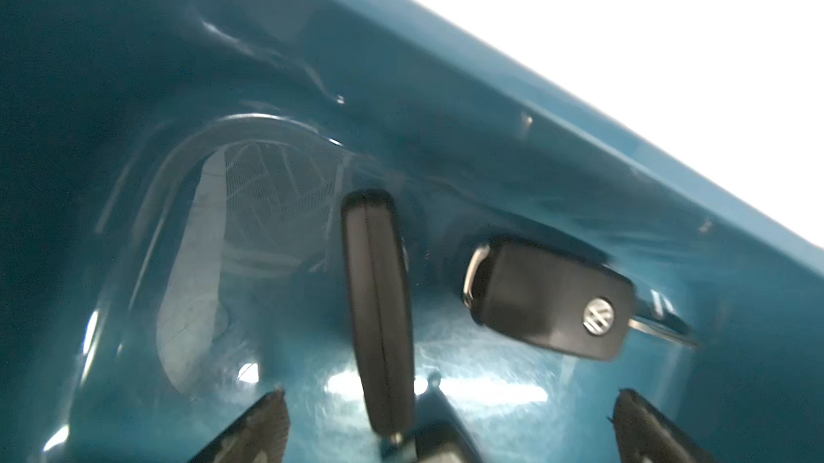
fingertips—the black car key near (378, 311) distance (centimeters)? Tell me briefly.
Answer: From the fingertips, the distance to the black car key near (378, 311) comes to 3.4cm.
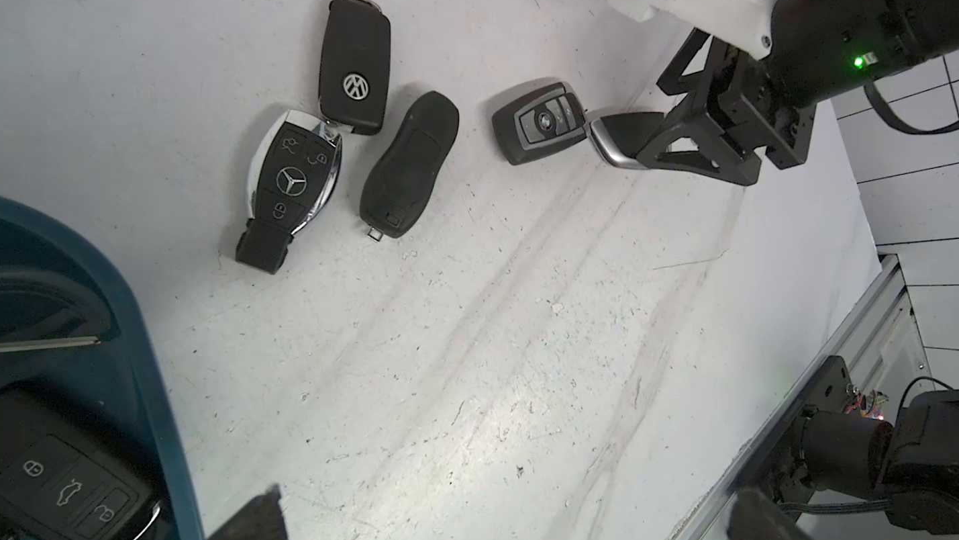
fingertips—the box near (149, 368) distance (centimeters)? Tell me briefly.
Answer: From the fingertips, the distance to the box near (149, 368) comes to 11.4cm.
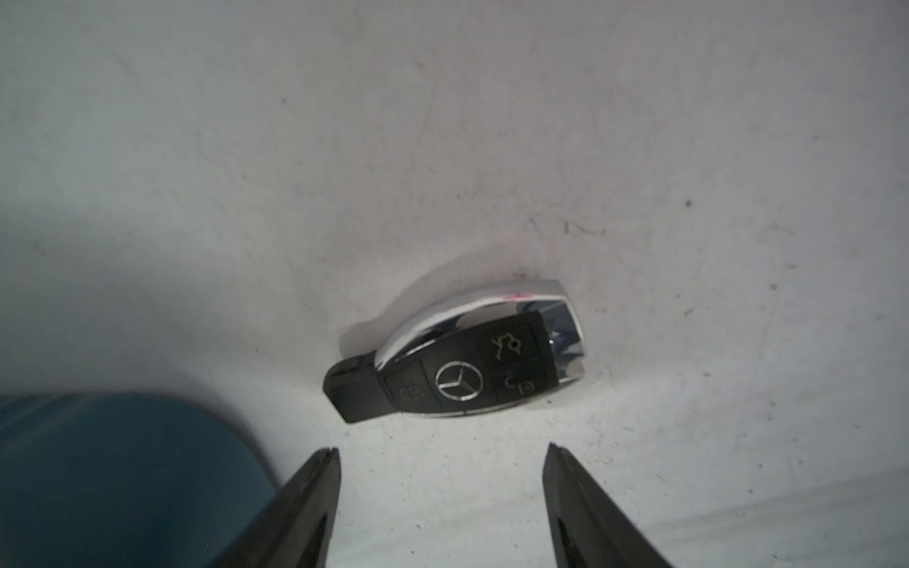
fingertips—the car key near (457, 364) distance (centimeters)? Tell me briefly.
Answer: From the fingertips, the distance to the car key near (457, 364) comes to 3.2cm.
